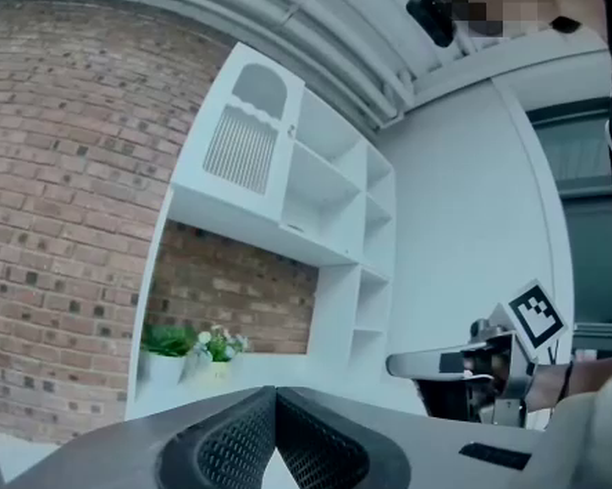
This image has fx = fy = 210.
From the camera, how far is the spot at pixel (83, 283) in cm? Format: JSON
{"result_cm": 44}
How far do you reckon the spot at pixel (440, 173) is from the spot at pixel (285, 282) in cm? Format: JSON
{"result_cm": 123}
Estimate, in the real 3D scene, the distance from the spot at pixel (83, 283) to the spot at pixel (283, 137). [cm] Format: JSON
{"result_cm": 81}
